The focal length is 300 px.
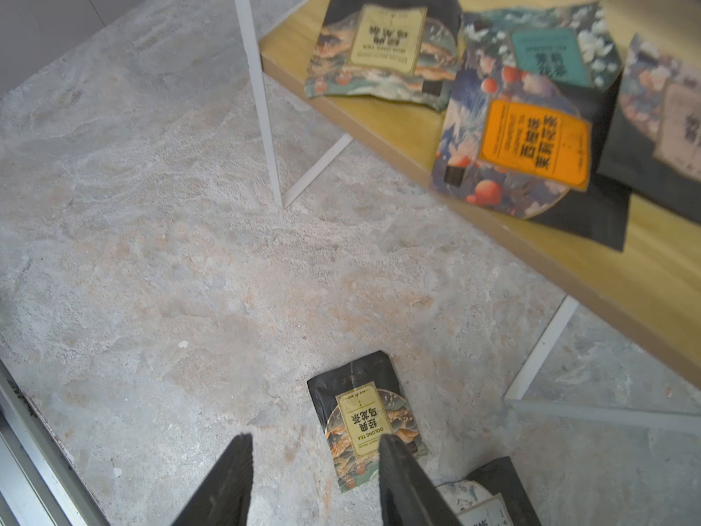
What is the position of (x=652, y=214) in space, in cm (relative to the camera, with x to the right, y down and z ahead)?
(14.2, -2.1, 16.0)

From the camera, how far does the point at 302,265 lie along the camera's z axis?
306 mm

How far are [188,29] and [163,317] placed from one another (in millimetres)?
396

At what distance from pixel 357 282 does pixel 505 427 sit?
17.6 centimetres

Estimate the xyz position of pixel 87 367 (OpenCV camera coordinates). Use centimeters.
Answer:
(-25.2, 9.3, 24.9)

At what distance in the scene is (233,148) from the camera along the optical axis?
35.2 centimetres

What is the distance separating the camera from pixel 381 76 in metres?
0.170

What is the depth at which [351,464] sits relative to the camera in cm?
24.4

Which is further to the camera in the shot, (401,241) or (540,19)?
(401,241)

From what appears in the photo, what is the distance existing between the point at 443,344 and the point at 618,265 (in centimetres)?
16.2

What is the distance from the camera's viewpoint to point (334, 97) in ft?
0.549

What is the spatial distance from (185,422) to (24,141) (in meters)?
0.392

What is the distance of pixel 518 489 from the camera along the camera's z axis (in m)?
0.251

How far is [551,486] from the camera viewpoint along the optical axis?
25.6cm

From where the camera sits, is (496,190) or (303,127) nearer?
(496,190)

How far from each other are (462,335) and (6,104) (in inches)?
24.55

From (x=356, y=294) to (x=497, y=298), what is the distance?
139 mm

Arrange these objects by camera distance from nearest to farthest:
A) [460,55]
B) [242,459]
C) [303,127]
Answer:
[242,459] < [460,55] < [303,127]

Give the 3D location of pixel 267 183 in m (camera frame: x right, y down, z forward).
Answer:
(-0.099, -0.085, 0.338)

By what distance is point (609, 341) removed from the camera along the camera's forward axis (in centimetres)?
30.5

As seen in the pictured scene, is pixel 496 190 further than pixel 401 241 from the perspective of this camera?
No

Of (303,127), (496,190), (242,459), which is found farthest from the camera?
(303,127)

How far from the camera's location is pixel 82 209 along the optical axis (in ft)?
1.003
